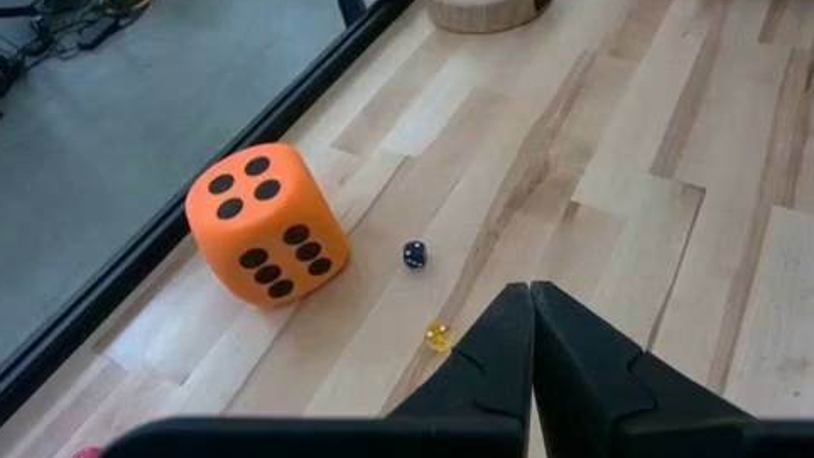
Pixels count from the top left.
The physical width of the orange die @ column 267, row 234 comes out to 0.078 m.
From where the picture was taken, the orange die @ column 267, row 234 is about 0.332 m away.
